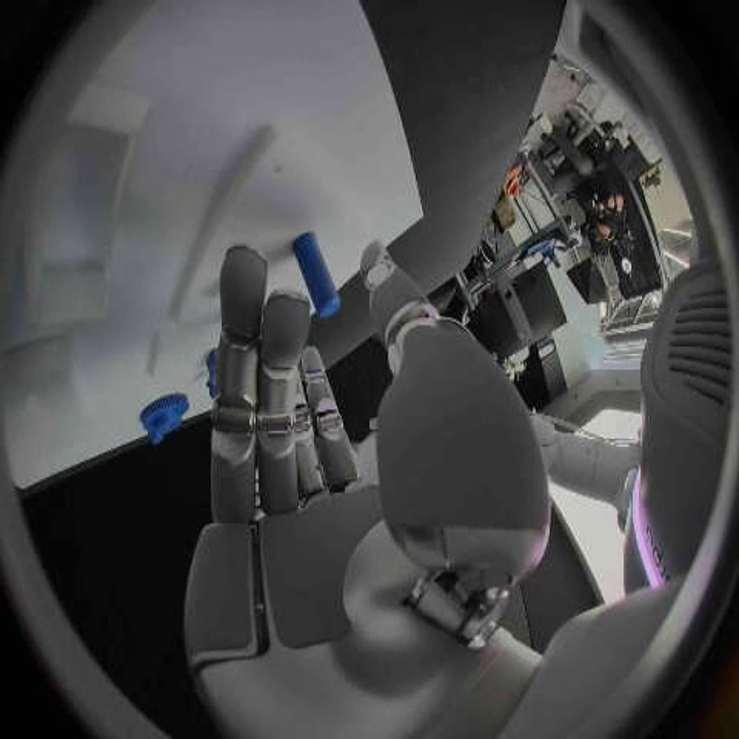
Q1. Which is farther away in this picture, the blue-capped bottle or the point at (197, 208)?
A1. I can't tell, because I don't see any blue-capped bottle.

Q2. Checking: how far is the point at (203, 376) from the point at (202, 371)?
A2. Around 14 mm.

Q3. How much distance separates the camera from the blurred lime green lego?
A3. I don't see the blurred lime green lego anywhere in the frame.

